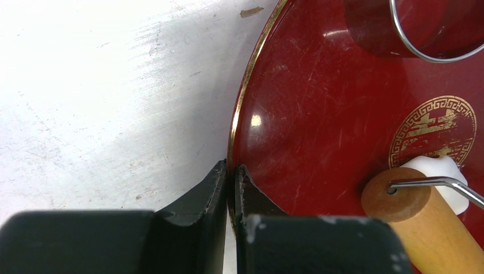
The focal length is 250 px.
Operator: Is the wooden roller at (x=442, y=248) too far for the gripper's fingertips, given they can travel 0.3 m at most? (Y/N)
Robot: N
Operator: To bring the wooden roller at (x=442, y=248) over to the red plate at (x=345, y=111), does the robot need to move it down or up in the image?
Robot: up
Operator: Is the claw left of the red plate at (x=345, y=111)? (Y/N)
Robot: Y
